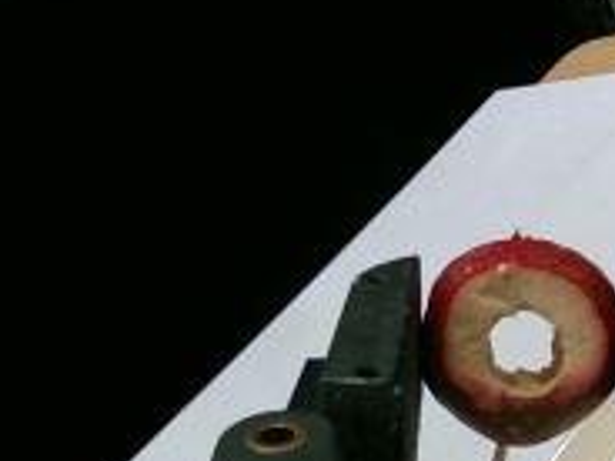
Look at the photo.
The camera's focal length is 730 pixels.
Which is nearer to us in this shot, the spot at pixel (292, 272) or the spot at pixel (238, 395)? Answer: The spot at pixel (238, 395)
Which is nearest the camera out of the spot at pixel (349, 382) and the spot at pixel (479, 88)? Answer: The spot at pixel (349, 382)
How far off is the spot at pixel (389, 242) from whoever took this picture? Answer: Approx. 515 millimetres
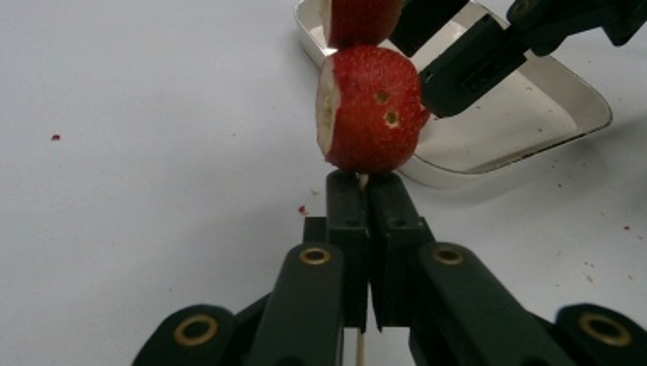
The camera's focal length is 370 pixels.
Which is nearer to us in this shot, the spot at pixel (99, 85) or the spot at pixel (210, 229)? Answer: The spot at pixel (210, 229)
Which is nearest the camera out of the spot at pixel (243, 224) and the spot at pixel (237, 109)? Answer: The spot at pixel (243, 224)
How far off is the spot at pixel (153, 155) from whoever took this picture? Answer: Approx. 148 millimetres
